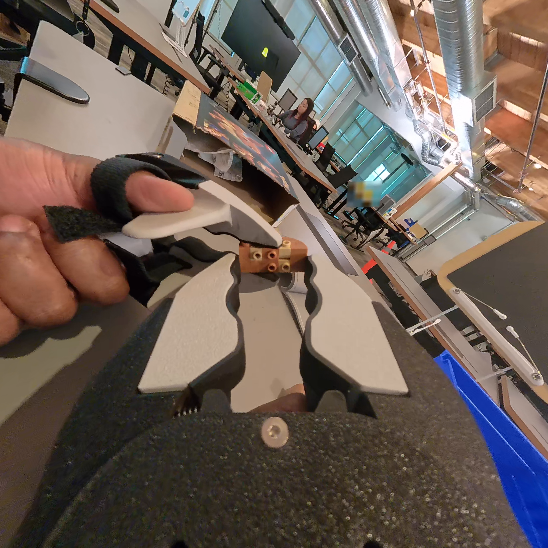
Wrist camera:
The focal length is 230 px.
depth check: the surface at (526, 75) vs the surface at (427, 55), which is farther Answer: The surface at (427, 55) is more distant.
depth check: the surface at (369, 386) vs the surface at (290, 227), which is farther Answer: The surface at (290, 227) is more distant.
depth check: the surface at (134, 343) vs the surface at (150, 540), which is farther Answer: The surface at (134, 343) is more distant.
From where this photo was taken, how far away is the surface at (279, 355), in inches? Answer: About 10.7 inches from the camera.
